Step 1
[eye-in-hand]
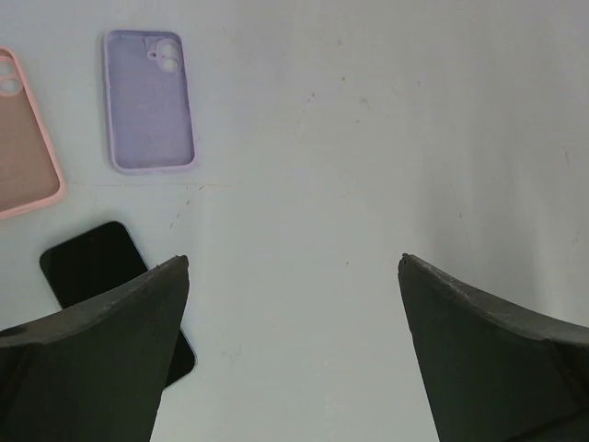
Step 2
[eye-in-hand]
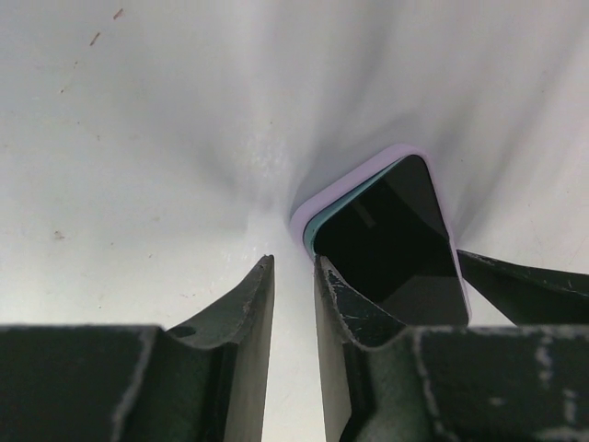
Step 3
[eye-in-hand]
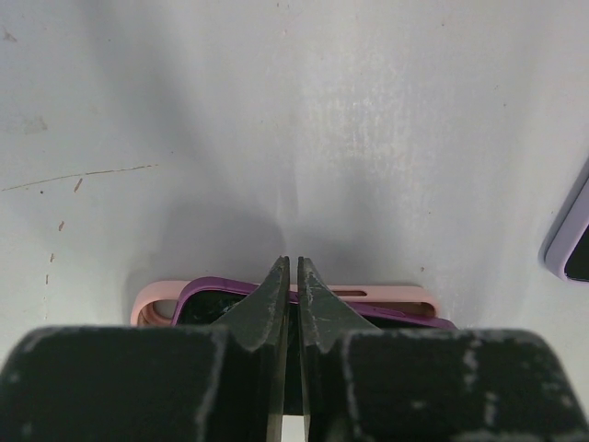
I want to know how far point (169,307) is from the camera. 0.165 metres
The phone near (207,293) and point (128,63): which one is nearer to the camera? point (128,63)
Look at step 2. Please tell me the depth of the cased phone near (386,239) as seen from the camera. 0.182 metres
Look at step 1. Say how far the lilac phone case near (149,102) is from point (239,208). 0.137 metres
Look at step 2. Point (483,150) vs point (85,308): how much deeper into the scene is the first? 0.040 metres
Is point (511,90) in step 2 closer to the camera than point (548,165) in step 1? yes
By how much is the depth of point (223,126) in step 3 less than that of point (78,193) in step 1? 0.177 metres
